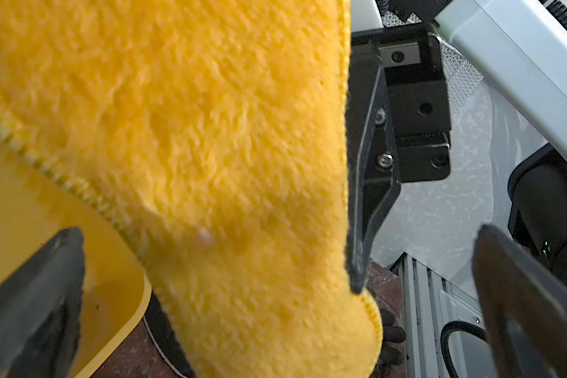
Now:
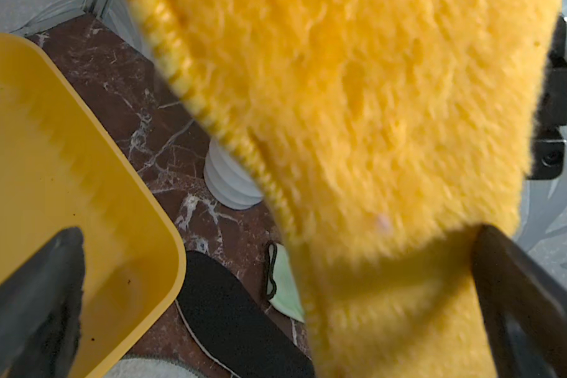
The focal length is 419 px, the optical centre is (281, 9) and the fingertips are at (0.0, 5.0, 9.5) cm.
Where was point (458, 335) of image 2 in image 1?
[304, 322]
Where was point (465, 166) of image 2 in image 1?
[280, 182]
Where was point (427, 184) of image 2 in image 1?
[245, 200]
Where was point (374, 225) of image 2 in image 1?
[199, 237]
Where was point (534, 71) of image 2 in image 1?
[329, 103]
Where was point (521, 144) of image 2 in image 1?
[331, 159]
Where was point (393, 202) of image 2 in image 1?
[215, 217]
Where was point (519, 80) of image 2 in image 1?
[313, 111]
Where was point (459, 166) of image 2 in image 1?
[274, 182]
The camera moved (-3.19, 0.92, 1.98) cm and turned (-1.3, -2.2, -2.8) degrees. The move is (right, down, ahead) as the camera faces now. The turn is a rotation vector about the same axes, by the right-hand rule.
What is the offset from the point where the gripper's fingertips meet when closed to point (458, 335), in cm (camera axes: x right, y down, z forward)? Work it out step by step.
In image 1: (304, 322)
Lens distortion: small
Without the rotation = (304, 322) rotated by (1.3, 2.2, 2.8) degrees = (305, 309)
Parallax in x = 305 - 458 = -153 px
Pixels from centre = 305 - 281 = 24 px
Depth = (focal length * move right - pixels from centre * move ahead) / parallax = (419 * (-3.19) - 24 * 1.98) / (-153) = (-1336.61 - 47.52) / (-153) = -1384.13 / (-153) = 9.0 cm
Right of the camera: about 3.8 cm
Down from the camera: about 6.5 cm
Offset = (right, down, depth) - fingertips = (3.8, 6.5, 9.0) - (0.0, 5.0, 9.5) = (3.8, 1.5, -0.5) cm
Is that point where the fingertips would close? maybe
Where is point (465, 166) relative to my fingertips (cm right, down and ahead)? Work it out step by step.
In image 1: (280, 182)
Lens distortion: small
Without the rotation = (280, 182) rotated by (1.3, 2.2, 2.8) degrees = (288, 171)
Parallax in x = 288 - 465 = -177 px
Pixels from centre = 288 - 281 = 7 px
Depth = (focal length * move right - pixels from centre * move ahead) / parallax = (419 * (-3.19) - 7 * 1.98) / (-177) = (-1336.61 - 13.86) / (-177) = -1350.47 / (-177) = 7.6 cm
Right of the camera: about 3.4 cm
Down from the camera: about 2.7 cm
Offset = (right, down, depth) - fingertips = (3.4, 2.7, 7.6) - (0.0, 5.0, 9.5) = (3.4, -2.3, -1.9) cm
Is that point where the fingertips would close? no
